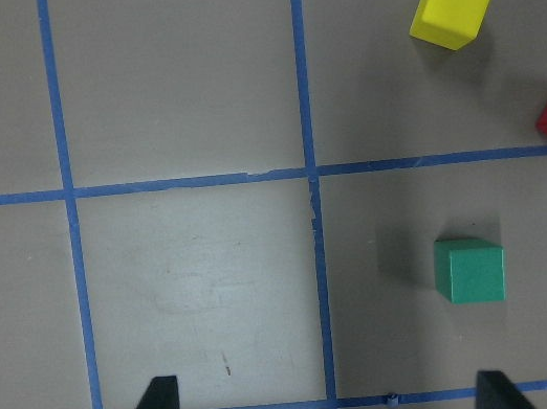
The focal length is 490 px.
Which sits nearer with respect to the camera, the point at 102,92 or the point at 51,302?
the point at 102,92

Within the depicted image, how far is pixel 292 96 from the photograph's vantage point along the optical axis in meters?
0.459

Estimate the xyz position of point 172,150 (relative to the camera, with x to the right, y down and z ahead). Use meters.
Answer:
(-0.096, -0.052, 0.472)

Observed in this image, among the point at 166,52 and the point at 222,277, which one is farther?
the point at 222,277

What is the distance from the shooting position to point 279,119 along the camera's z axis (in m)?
0.463

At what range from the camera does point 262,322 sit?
1.616 ft

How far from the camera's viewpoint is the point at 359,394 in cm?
49.8

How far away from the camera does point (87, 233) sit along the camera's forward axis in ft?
1.600

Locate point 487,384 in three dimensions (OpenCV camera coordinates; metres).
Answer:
(0.057, 0.048, 0.128)

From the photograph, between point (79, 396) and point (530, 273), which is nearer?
point (530, 273)

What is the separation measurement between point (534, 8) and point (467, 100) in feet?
0.327

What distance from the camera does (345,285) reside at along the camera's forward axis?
48.3cm

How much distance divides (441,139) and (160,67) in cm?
27.2

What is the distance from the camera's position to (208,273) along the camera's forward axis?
0.488 metres

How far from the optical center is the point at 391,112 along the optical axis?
45.8cm

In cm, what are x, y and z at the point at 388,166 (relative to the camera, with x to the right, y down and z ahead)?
(11.0, -3.6, 46.6)

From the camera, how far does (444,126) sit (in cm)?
45.7

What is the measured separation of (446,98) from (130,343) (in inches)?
15.46

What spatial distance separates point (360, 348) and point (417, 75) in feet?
0.895

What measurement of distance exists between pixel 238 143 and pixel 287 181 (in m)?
0.059

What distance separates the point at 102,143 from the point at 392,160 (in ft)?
0.910
